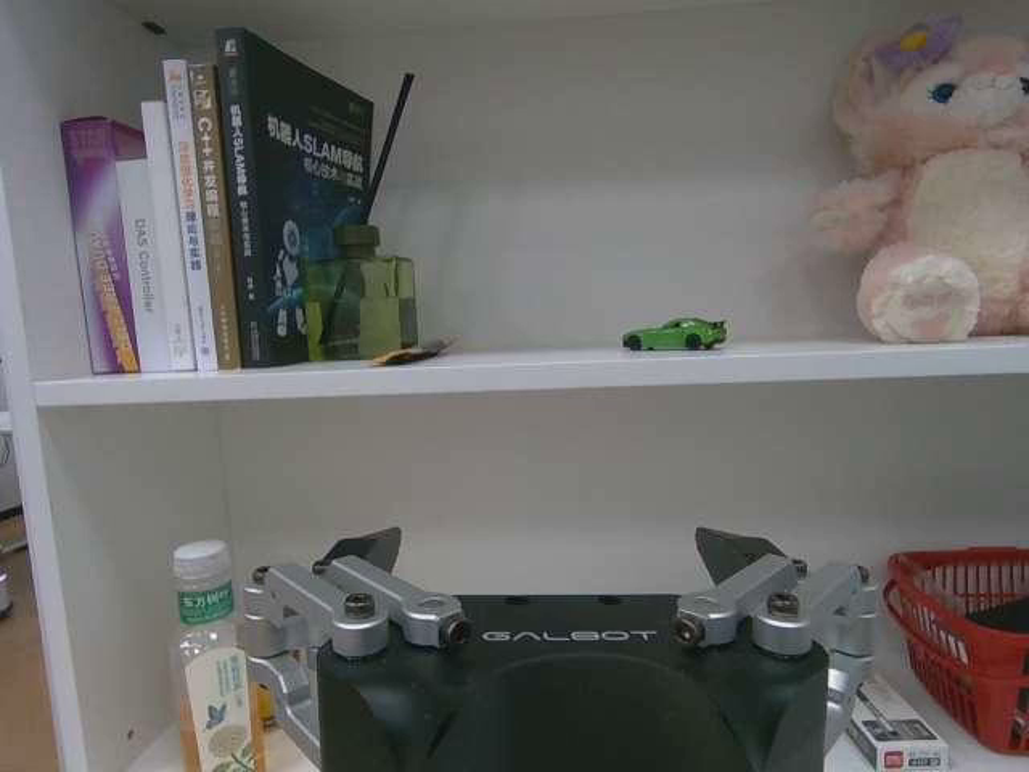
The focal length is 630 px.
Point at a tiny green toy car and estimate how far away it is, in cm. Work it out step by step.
Position in the image: (692, 333)
Edges: (626, 333), (725, 333)
Size in pixels = 725 - 626 = 99 px
True size ≈ 7.8 cm
Distance = focal length × true size / size in pixels = 630 × 7.8 / 99 = 49.6 cm
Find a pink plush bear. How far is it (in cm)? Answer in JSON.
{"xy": [930, 103], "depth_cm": 51.4}
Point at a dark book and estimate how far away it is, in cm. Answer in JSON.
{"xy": [295, 127], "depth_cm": 53.1}
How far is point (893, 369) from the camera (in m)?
0.411
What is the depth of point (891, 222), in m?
0.524
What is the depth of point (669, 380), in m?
0.424
